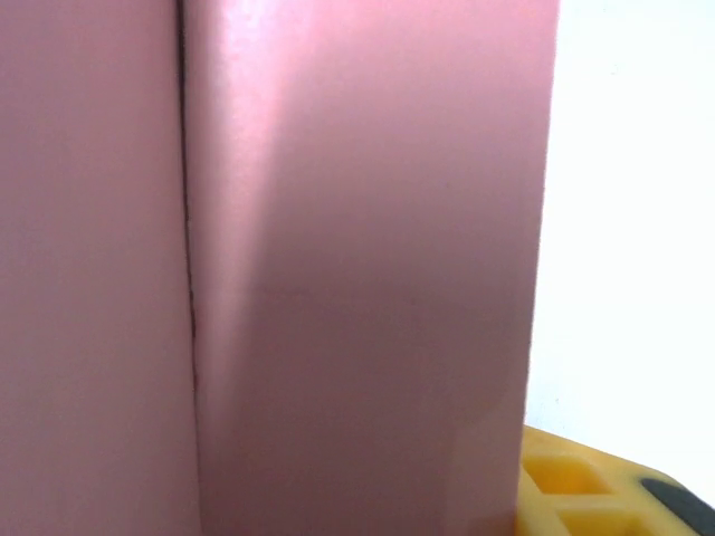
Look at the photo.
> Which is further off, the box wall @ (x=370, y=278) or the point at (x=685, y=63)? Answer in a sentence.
Of the pair the box wall @ (x=370, y=278) and the point at (x=685, y=63), the one farther out is the point at (x=685, y=63).
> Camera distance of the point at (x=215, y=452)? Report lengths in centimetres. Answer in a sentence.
Relative to the camera, the point at (x=215, y=452) sits at a depth of 4.9 cm.
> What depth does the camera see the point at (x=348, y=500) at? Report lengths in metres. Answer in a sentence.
The z-distance from the camera to the point at (x=348, y=500) is 0.052 m.
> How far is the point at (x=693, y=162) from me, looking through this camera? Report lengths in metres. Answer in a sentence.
From the viewpoint of this photo, the point at (x=693, y=162) is 0.169 m away.
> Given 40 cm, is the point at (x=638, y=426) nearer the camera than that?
yes
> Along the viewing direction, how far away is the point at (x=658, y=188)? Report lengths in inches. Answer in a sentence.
The distance between the lens and the point at (x=658, y=188) is 6.9 in.
